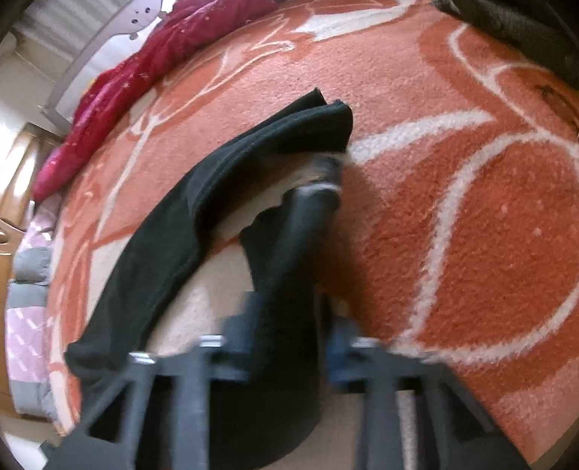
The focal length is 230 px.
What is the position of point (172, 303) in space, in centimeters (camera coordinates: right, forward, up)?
(-12.4, 21.7, -7.2)

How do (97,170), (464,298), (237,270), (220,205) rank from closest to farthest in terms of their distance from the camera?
(464,298) < (237,270) < (220,205) < (97,170)

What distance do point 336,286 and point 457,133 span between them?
0.168 meters

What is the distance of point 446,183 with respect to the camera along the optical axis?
14.2 centimetres

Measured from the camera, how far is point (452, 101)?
15.8 cm

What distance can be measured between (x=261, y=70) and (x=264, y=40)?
145 mm

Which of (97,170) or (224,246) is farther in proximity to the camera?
(97,170)

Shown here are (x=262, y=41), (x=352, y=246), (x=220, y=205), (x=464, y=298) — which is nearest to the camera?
(x=464, y=298)

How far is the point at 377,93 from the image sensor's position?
19.9 cm

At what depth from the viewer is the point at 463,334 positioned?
4.15 inches

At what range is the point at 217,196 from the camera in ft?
0.629

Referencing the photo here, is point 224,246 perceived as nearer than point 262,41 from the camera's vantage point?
Yes

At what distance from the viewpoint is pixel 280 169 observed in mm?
212

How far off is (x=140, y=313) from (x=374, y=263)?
26.8 cm

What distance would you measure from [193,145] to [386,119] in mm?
253

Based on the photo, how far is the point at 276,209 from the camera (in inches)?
7.69

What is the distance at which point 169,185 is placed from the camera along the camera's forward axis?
0.287 metres

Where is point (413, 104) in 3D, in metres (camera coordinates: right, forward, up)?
(0.121, 0.177, 0.128)

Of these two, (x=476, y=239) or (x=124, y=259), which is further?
(x=124, y=259)

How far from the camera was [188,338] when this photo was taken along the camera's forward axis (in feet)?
0.639

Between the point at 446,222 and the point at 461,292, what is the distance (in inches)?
1.93

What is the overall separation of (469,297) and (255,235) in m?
0.170

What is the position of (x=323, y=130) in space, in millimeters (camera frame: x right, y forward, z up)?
(28, 174, 85)
